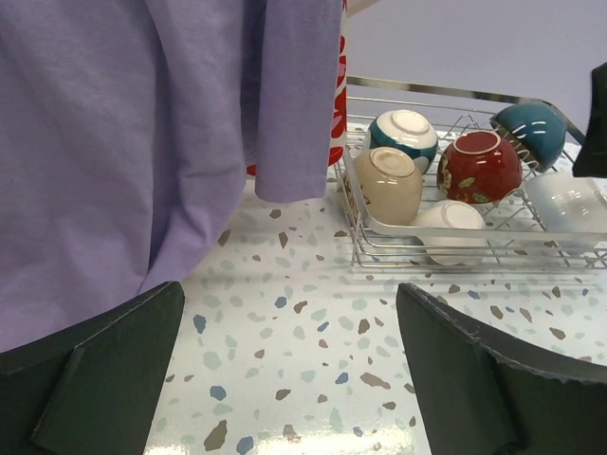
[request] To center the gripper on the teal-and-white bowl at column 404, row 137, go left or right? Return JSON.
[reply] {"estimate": "right"}
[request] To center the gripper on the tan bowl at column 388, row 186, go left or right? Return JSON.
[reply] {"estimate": "right"}
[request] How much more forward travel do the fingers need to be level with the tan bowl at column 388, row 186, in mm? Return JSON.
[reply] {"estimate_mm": 260}
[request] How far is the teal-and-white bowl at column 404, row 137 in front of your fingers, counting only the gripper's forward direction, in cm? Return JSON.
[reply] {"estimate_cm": 36.8}
